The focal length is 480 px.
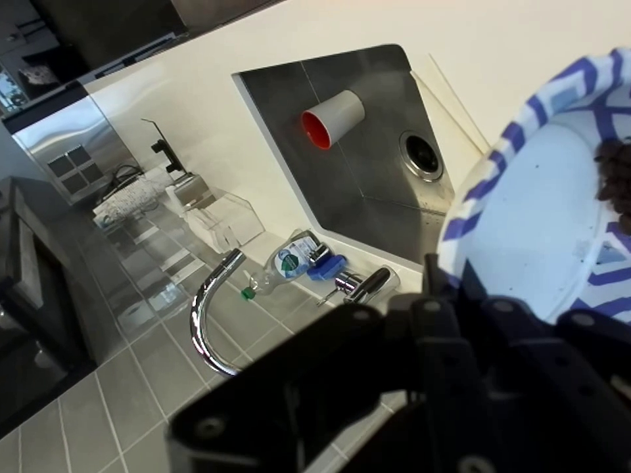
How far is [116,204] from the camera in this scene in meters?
2.241

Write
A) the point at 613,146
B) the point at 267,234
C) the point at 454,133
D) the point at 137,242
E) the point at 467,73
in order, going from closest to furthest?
the point at 613,146 < the point at 467,73 < the point at 454,133 < the point at 267,234 < the point at 137,242

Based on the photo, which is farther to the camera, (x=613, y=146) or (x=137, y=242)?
(x=137, y=242)

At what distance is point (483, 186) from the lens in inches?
5.30

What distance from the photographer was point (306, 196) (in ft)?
3.812

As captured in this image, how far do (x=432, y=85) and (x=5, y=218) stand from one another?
5.678 feet

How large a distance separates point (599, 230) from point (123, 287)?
1695 mm

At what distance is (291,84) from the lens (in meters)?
1.097

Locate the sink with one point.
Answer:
(350, 151)

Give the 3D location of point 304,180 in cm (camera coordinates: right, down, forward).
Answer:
(-2.4, -13.3, 115.6)

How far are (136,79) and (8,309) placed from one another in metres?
0.864

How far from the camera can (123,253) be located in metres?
1.985

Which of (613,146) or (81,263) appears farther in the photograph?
(81,263)

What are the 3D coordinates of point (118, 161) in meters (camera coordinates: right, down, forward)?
(-1.090, -0.420, 2.788)

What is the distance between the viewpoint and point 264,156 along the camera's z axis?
115.0cm

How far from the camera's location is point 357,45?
609mm

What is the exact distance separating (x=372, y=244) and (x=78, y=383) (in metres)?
0.837

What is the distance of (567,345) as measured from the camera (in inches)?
3.87
